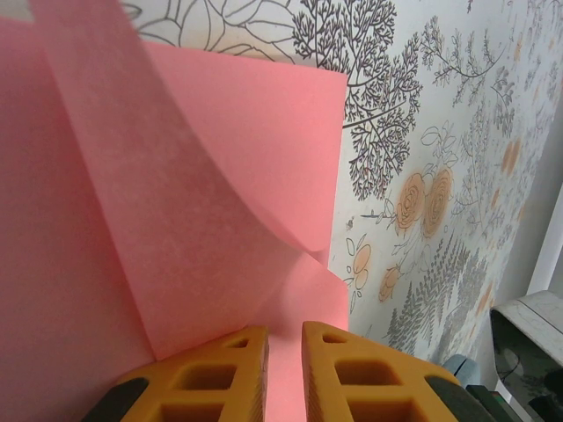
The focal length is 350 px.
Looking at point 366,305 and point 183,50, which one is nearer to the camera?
point 183,50

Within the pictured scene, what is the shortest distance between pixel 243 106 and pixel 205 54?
0.01 m

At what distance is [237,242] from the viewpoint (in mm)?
78

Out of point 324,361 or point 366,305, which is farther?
point 366,305

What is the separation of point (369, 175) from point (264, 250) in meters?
0.06

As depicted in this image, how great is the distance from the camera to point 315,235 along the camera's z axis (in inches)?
4.04

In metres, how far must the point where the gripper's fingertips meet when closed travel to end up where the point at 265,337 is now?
0.01

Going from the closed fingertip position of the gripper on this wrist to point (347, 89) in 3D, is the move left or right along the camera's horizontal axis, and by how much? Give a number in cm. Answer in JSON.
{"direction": "right", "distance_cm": 1.8}

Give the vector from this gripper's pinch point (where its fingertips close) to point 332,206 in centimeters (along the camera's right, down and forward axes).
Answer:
(1.5, -3.6, 1.3)

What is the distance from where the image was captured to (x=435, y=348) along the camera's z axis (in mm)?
292

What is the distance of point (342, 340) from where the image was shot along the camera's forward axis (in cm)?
7.9

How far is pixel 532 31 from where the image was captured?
25.5cm

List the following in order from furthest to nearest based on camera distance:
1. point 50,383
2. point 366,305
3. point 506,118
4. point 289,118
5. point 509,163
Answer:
point 509,163
point 506,118
point 366,305
point 289,118
point 50,383

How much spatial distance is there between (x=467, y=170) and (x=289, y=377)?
0.585ft

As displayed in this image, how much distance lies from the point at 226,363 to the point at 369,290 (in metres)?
0.09

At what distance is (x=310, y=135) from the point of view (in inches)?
3.50

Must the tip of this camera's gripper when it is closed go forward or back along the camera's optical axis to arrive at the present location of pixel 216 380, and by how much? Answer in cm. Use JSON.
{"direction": "back", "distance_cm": 2.1}

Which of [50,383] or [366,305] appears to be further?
[366,305]

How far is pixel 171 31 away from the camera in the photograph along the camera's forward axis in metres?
0.06

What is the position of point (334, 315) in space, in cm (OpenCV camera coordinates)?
(2.0, 3.7, 12.4)

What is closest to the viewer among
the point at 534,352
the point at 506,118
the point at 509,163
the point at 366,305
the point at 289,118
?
the point at 289,118

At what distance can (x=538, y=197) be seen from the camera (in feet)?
1.90

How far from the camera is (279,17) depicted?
7.2 centimetres

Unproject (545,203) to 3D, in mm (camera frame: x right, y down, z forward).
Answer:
(447, -13, 572)

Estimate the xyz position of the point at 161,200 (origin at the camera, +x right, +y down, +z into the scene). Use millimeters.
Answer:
(-21, -2, 62)

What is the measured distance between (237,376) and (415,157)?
4.71 inches

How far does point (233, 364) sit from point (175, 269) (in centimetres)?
2.3
